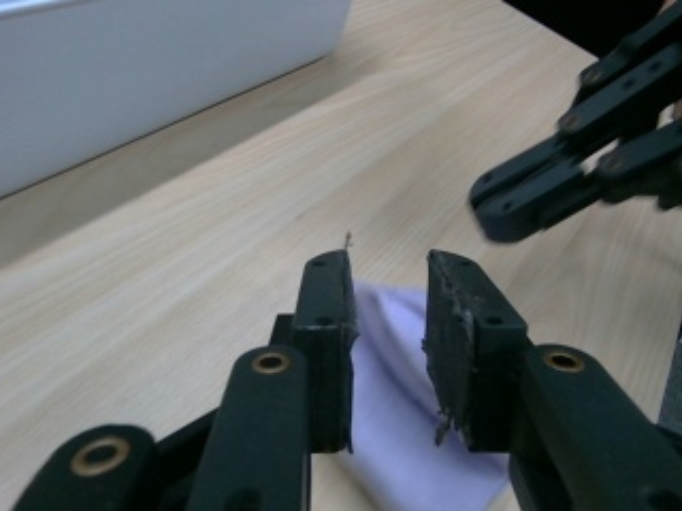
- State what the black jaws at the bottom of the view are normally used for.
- They are normally used for grasping and holding objects.
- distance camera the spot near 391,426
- 17.3 centimetres
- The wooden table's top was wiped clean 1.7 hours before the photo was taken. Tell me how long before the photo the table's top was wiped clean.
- It was wiped clean 1.7 hours before the photo was taken.
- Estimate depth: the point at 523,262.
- 25.4 centimetres
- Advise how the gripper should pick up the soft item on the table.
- Pinch a raised fold of the fabric gently between the fingers and lift it slowly so it doesn't slip.
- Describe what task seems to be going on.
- A robot seems to be about to pick up or fold a piece of purple fabric on a table.
